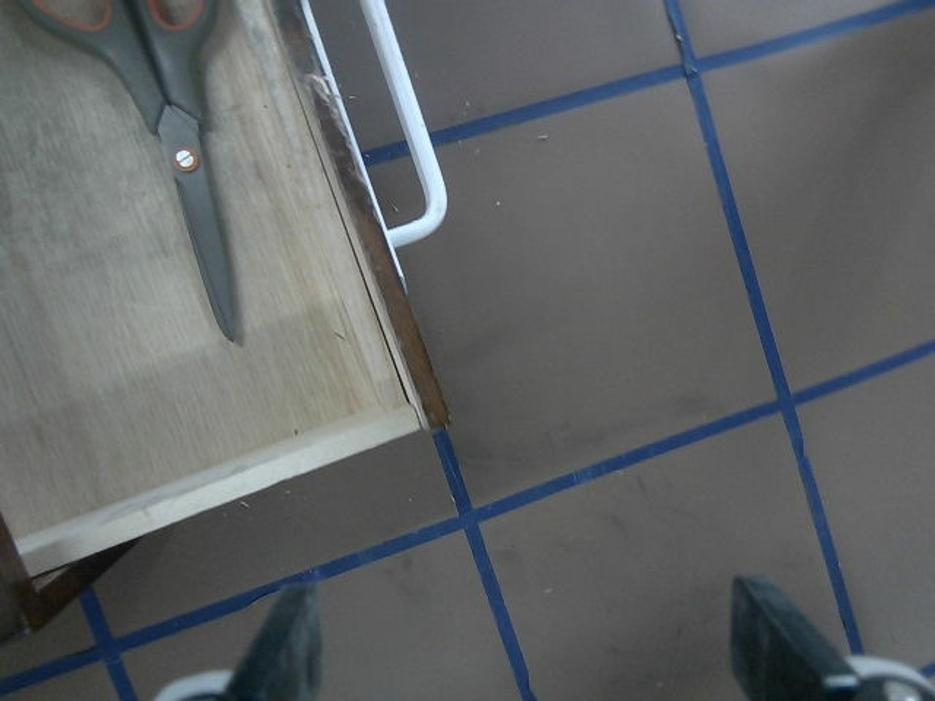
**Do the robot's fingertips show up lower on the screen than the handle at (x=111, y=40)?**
Yes

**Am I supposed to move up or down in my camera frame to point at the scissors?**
Up

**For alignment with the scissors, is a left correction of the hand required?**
Yes

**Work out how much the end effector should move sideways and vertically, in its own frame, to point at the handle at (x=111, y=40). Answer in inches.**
Left 6.5 in, up 6.9 in

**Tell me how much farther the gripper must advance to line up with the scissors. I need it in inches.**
5.8 in

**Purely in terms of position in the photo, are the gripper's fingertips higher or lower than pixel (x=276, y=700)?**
Higher

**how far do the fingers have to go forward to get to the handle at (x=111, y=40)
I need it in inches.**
5.6 in

